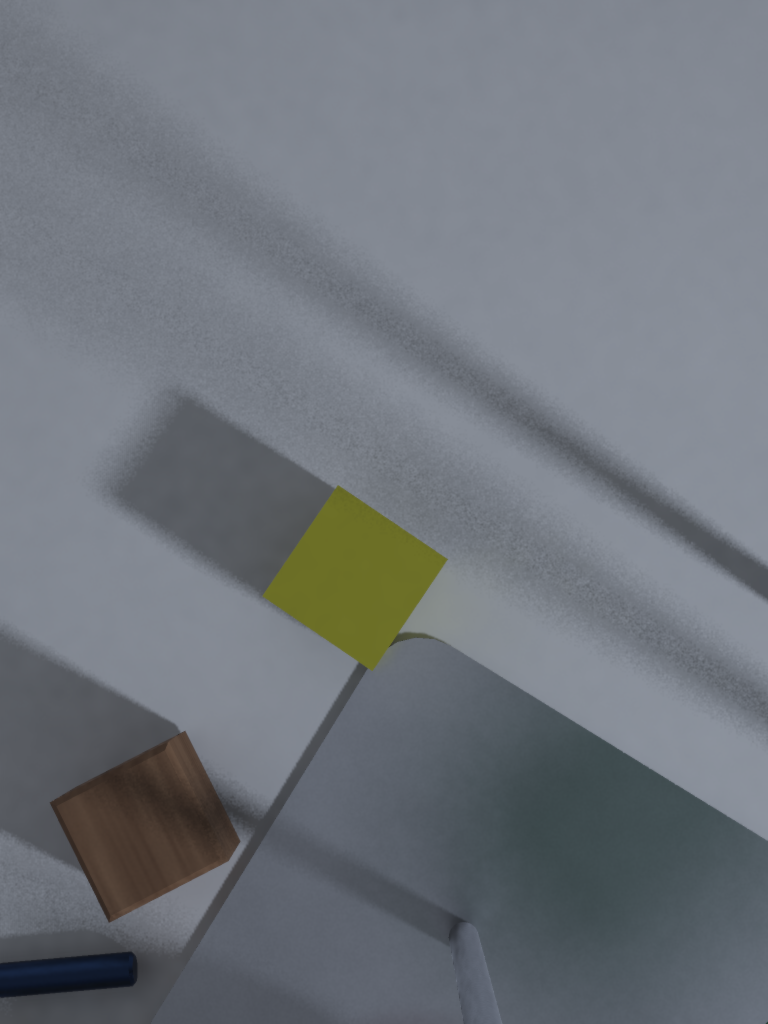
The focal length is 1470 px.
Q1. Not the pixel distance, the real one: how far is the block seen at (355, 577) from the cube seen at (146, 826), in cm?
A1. 7.8

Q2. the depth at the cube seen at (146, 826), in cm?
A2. 35.3

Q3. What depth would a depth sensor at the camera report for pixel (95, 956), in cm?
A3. 37.8

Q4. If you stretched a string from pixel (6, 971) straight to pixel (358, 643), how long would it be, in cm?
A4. 12.5

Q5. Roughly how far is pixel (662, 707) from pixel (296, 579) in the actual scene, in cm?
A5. 10.4

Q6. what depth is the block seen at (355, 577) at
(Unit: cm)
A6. 36.3

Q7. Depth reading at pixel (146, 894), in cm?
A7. 35.2

